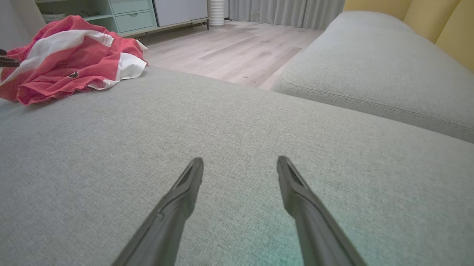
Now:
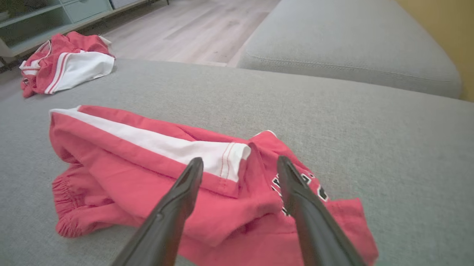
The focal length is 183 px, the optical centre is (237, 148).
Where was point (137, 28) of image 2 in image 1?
[176, 46]
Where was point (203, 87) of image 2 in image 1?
[236, 105]
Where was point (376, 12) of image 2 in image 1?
[424, 56]
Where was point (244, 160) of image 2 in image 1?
hidden
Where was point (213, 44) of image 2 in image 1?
[244, 69]
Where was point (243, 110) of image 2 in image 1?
[283, 139]
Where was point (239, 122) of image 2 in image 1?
[279, 153]
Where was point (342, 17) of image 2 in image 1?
[389, 56]
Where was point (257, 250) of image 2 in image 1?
out of view
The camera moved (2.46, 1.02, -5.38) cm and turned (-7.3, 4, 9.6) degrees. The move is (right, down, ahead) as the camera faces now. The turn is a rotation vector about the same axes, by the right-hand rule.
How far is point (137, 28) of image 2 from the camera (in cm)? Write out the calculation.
In image 1: (176, 46)
Lens distortion: small
With the camera's turn undone = (176, 46) rotated by (7.3, -4, -9.6) degrees = (135, 24)
Disparity in y = 24 - 28 = -4 px, too small to triangulate
Estimated depth ≈ 186.2 cm
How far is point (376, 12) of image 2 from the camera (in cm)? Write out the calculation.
In image 1: (424, 56)
Lens distortion: too large to triangulate
Estimated depth ≈ 59.9 cm
